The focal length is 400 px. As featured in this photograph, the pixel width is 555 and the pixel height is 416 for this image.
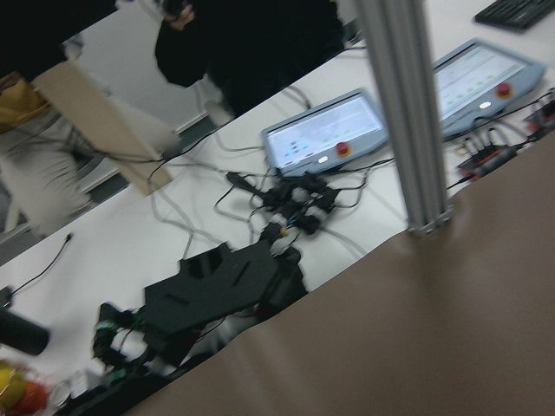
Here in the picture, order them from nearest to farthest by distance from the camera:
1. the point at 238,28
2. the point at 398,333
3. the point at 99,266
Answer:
1. the point at 398,333
2. the point at 99,266
3. the point at 238,28

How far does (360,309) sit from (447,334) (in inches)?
4.73

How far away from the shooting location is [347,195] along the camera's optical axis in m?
0.872

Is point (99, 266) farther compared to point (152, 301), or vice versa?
point (99, 266)

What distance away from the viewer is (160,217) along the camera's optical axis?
3.349ft

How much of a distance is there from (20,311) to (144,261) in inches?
13.43

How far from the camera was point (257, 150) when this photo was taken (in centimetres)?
106.0

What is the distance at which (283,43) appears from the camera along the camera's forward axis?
4.536ft

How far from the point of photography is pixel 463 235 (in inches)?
23.97

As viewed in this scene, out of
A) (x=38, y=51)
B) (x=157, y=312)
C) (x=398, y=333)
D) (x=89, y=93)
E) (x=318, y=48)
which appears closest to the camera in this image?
(x=398, y=333)

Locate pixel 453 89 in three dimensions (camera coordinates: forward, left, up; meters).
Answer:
(0.919, -0.401, 0.276)

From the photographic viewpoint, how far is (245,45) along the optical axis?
53.34 inches

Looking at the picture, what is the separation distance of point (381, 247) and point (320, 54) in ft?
3.334

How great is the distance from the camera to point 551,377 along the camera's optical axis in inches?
18.19

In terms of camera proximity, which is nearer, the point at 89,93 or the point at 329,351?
the point at 329,351

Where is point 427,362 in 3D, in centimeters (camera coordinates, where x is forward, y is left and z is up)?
(51.8, -19.3, -19.6)

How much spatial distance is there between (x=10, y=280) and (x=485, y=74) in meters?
1.291

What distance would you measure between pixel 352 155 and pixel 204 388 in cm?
56.4

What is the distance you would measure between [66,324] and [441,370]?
0.790m

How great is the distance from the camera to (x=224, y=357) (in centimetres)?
61.7

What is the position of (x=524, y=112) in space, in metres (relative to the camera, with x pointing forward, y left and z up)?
(0.836, -0.512, 0.204)

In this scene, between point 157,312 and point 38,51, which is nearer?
point 157,312

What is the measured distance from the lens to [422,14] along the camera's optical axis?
410 mm
